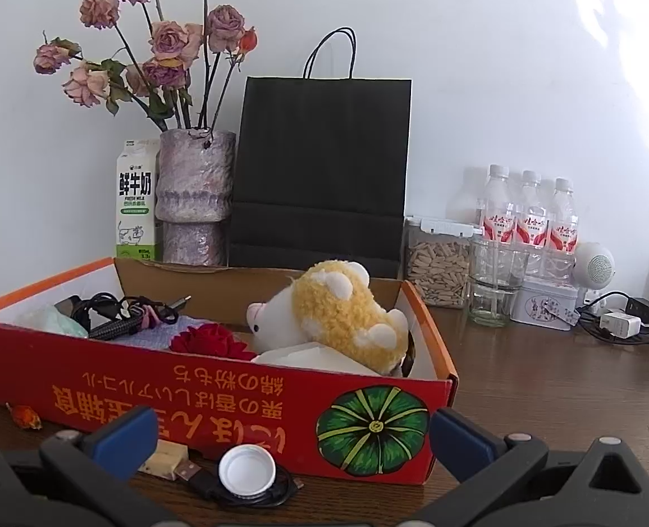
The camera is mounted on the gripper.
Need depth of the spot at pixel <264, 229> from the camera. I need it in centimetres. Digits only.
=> 61.8
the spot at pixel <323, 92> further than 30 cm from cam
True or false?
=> true
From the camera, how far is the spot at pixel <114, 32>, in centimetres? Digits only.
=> 69.3
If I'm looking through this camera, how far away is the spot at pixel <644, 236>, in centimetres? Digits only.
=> 63.2
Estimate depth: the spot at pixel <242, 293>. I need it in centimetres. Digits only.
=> 43.4
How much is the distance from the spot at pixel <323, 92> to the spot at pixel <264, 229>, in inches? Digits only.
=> 8.9
